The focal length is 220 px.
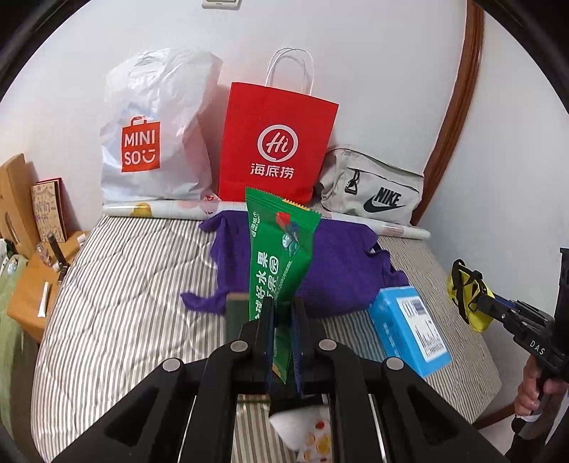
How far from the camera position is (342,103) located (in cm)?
48.0

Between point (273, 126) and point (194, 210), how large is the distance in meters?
0.231

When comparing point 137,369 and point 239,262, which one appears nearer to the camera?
point 137,369

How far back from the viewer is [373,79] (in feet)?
1.426

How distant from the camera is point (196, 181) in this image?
0.413 metres

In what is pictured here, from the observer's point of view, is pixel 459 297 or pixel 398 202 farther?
pixel 398 202

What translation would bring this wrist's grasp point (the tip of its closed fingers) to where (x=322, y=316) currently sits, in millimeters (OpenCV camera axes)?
(64, 70, 187)

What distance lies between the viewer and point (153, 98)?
0.888ft

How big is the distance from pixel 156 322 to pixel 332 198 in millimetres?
473

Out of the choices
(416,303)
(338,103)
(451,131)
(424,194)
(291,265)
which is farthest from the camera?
(424,194)

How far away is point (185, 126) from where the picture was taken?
31.5 centimetres

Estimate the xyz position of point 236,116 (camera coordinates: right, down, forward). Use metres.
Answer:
(-0.087, -0.255, 0.367)

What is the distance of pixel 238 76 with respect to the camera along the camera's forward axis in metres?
0.389

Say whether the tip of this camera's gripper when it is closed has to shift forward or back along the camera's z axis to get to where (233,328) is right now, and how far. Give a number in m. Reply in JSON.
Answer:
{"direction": "forward", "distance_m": 0.084}

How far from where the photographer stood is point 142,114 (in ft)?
0.905

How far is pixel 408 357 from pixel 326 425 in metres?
0.152

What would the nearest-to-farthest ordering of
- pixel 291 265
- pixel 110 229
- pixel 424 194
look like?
pixel 291 265 → pixel 110 229 → pixel 424 194

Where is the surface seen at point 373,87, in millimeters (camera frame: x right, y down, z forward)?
(260, -451, 451)

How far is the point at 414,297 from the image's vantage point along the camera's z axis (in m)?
0.314

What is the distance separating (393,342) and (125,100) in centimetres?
61.1

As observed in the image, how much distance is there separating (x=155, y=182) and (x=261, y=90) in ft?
0.880

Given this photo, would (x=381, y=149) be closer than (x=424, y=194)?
Yes

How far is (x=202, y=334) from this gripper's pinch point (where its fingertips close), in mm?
183

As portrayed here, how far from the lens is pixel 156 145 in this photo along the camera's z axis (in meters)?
0.313

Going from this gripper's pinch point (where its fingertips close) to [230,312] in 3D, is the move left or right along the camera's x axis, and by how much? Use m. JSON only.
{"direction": "left", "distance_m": 0.055}

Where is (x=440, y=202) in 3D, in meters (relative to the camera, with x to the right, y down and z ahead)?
(0.603, -0.171, 0.650)

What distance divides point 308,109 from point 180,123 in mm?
251
